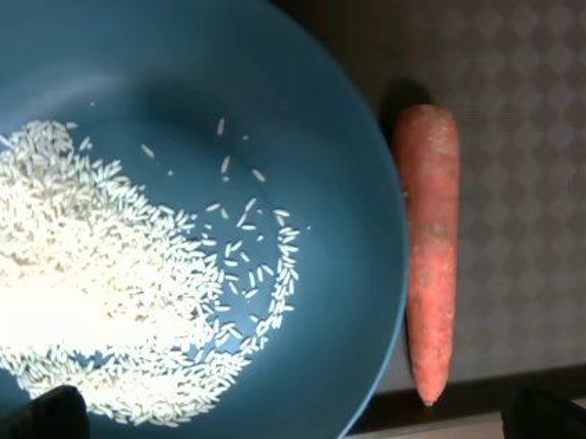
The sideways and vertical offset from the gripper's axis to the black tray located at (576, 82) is 13.6 centimetres right and 5.1 centimetres up.
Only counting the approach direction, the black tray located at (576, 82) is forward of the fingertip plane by 15.6 centimetres.
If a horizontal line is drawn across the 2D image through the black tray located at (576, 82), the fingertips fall below it.
